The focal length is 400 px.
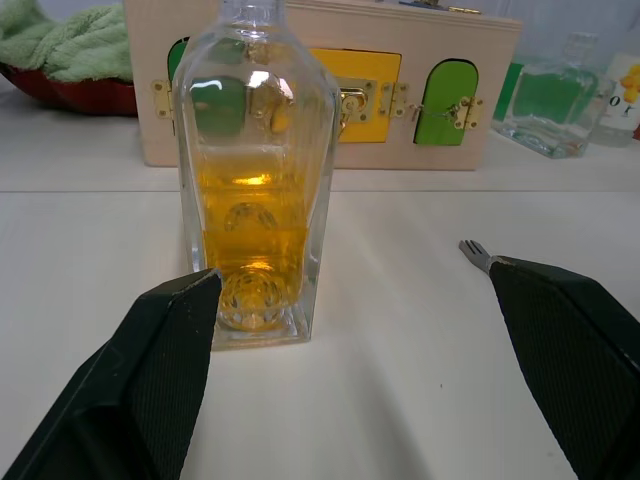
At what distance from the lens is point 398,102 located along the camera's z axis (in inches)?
13.02

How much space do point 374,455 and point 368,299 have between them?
8.7cm

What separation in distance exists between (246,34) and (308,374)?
13.3 cm

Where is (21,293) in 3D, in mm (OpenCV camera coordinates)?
(-143, 26, 186)

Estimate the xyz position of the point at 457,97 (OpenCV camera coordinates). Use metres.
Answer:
(0.119, -0.122, 0.338)

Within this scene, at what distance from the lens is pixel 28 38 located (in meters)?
0.354

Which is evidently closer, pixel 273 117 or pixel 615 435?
pixel 615 435

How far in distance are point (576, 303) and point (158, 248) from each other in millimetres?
213

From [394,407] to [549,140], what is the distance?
41.0cm

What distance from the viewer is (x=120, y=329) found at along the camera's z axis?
0.067 meters

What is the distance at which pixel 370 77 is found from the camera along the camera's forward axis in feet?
1.031

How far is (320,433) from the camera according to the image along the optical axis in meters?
0.145

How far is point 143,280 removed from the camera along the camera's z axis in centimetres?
20.5

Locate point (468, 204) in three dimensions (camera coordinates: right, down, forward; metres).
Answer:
(0.124, -0.029, 0.326)

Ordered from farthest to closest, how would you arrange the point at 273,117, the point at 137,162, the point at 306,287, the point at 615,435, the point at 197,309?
the point at 137,162, the point at 306,287, the point at 273,117, the point at 197,309, the point at 615,435

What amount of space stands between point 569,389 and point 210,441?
11.6 cm

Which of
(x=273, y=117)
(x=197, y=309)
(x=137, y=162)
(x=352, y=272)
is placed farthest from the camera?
(x=137, y=162)

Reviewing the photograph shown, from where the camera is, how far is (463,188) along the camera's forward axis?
0.350m

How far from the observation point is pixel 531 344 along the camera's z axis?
0.269ft

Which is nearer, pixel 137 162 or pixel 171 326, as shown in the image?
pixel 171 326

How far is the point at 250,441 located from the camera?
0.458 ft

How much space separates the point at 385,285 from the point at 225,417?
11.5cm

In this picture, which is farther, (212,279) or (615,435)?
(212,279)
